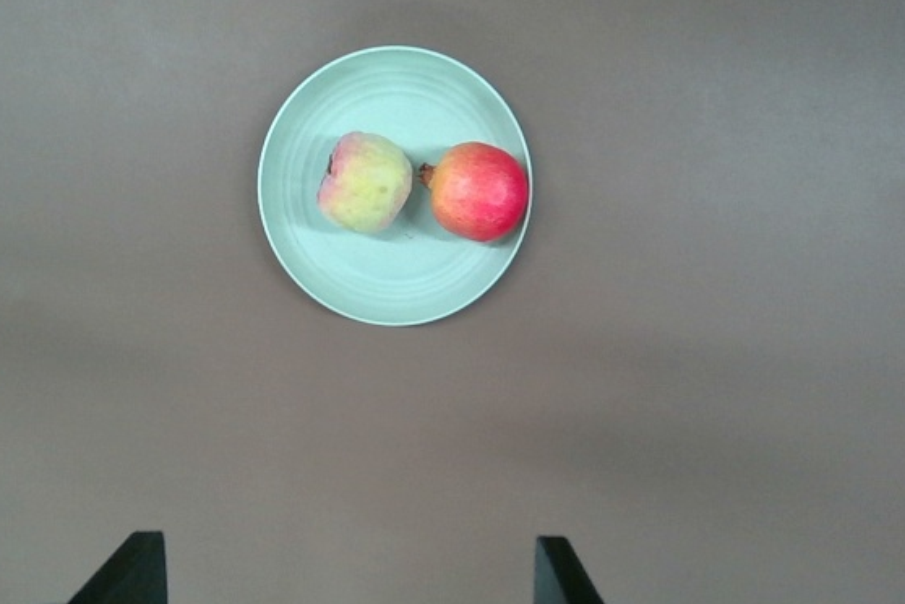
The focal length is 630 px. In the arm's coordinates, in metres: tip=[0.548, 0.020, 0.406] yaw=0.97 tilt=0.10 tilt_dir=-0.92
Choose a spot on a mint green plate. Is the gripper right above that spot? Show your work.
Mint green plate: pixel (414, 273)
Where the gripper would land: (396, 292)
Error right in the image ≈ 0.016 m
Error up in the image ≈ 0.016 m
Image right, in the arm's axes = (cos(yaw), sin(yaw)) = (cos(0.97), sin(0.97)) = (0.565, 0.825)
Image up, in the arm's axes = (-sin(yaw), cos(yaw)) = (-0.825, 0.565)
Move = error right · image right + error up · image up = 0.016 · (0.565, 0.825) + 0.016 · (-0.825, 0.565) = (-0.004, 0.022) m
Goal = tip + move = (0.548, 0.020) + (-0.004, 0.022) = (0.544, 0.042) m
Distance to move = √((-0.004)² + 0.022²) = 0.022 m
Lined up (within 0.02 m)? 0.022 ≥ 0.02, so no
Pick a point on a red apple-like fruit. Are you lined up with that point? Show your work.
Red apple-like fruit: pixel (479, 184)
Where the gripper would land: (396, 292)
Error right in the image ≈ 0.066 m
Error up in the image ≈ 0.091 m
Image right, in the arm's axes = (cos(yaw), sin(yaw)) = (cos(0.97), sin(0.97)) = (0.565, 0.825)
Image up, in the arm's axes = (-sin(yaw), cos(yaw)) = (-0.825, 0.565)
Move = error right · image right + error up · image up = 0.066 · (0.565, 0.825) + 0.091 · (-0.825, 0.565) = (-0.038, 0.106) m
Goal = tip + move = (0.548, 0.020) + (-0.038, 0.106) = (0.510, 0.126) m
Distance to move = √((-0.038)² + 0.106²) = 0.113 m
Lined up (within 0.02 m)? 0.113 ≥ 0.02, so no
